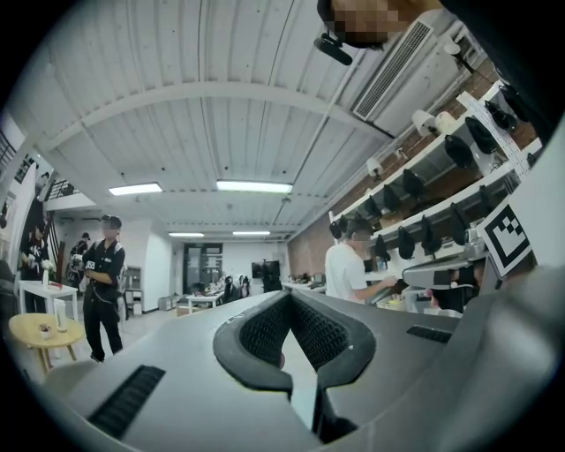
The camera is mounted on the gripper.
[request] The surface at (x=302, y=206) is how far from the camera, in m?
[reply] Approximately 3.628 m.
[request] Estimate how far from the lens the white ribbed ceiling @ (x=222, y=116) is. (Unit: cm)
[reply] Approximately 122.4 cm.
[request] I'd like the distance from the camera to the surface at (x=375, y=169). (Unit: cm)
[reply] Approximately 123.8 cm.
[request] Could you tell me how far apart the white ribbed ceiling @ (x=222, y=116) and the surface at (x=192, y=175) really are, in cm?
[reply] Approximately 126.9 cm.
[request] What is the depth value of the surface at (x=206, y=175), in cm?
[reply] Approximately 208.3 cm.
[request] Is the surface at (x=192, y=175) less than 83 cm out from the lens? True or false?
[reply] False.
